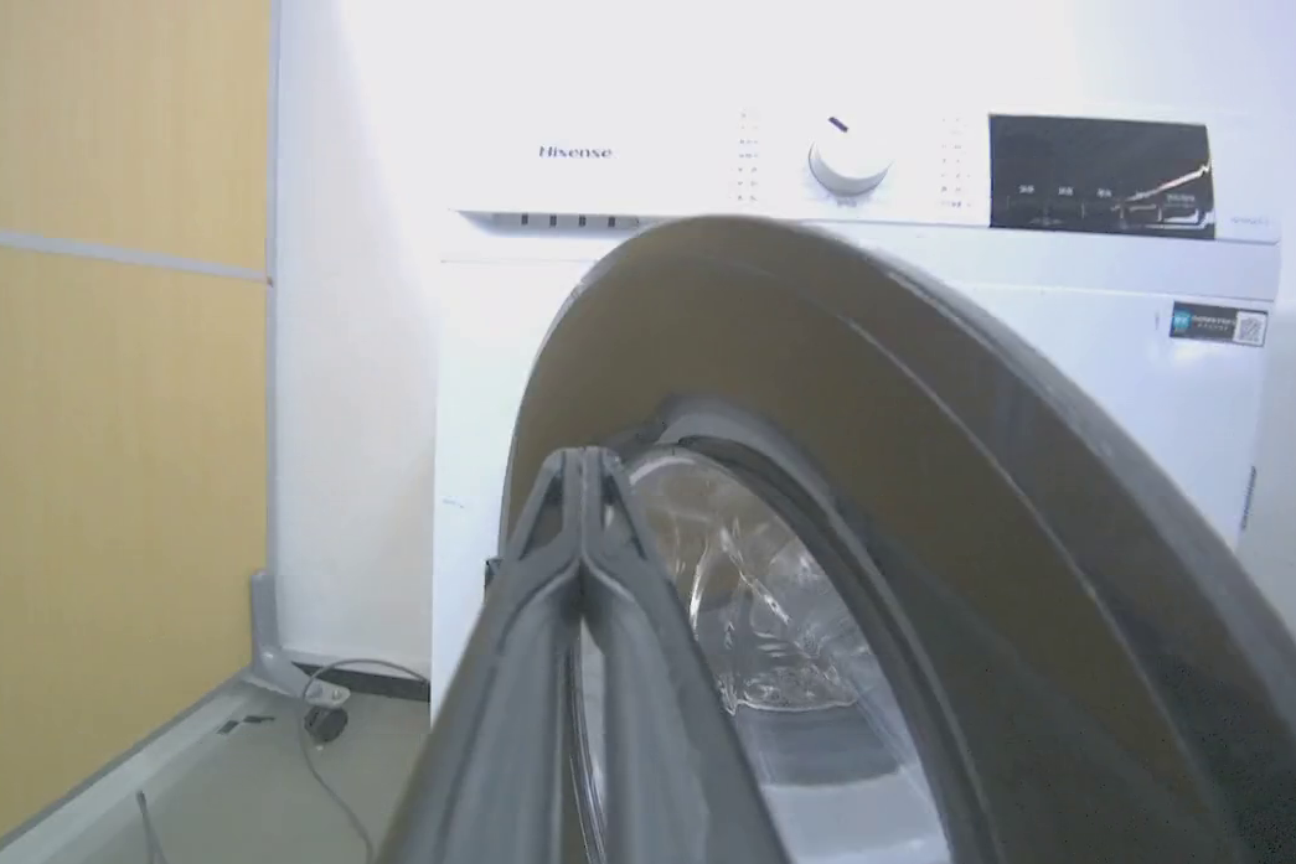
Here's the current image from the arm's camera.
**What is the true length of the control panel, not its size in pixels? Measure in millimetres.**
155 millimetres.

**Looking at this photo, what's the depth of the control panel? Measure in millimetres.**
404 millimetres.

